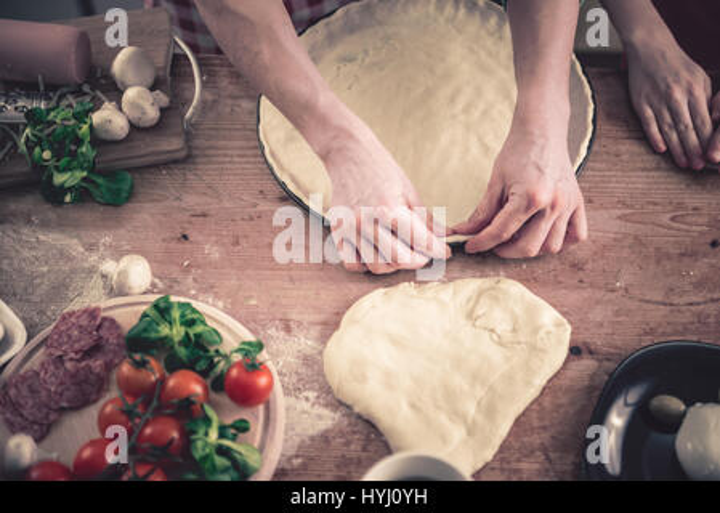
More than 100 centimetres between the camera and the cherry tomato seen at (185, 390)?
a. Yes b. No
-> b
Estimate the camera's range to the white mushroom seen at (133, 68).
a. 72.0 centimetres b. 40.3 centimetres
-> a
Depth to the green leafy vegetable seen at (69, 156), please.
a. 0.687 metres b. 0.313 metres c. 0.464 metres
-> a
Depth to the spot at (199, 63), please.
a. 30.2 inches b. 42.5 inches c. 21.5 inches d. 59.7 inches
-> a
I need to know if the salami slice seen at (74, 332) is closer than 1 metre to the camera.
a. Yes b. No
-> a
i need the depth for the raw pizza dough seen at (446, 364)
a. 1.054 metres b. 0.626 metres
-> b
